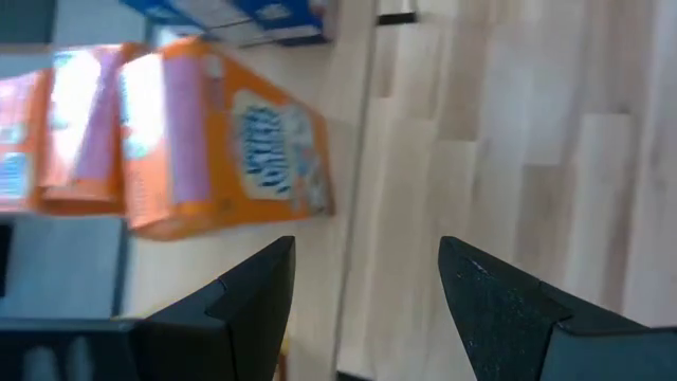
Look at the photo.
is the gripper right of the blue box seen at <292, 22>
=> yes
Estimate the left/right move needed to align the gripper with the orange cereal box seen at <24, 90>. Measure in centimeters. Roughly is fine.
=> left: 16 centimetres
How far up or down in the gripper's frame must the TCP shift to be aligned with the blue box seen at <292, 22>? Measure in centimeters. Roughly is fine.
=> up: 8 centimetres
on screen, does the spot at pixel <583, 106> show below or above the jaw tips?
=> above
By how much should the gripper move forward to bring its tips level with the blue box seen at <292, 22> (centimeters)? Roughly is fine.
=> about 14 centimetres
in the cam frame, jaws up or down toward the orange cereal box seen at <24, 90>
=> up
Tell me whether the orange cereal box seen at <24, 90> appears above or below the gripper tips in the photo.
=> above
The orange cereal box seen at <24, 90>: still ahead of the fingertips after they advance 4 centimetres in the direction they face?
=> yes
